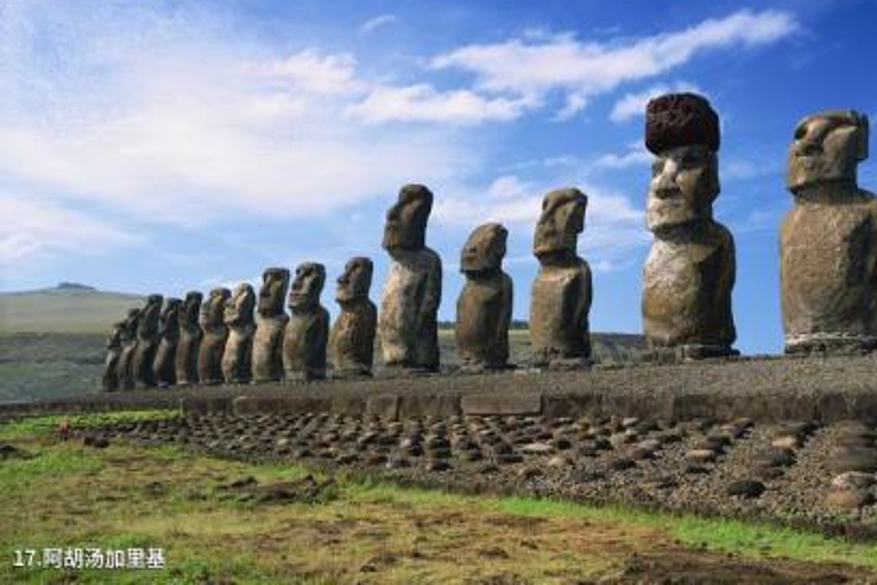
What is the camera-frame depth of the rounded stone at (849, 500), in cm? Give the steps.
Edges: (825, 499), (873, 499)
True size across the view ≈ 23.3 cm
Apparent size = 873 - 825 = 48 px
Focal length ≈ 960 px
Depth = focal length × true size / apparent size = 960 × 23.3 / 48 = 466.0 cm
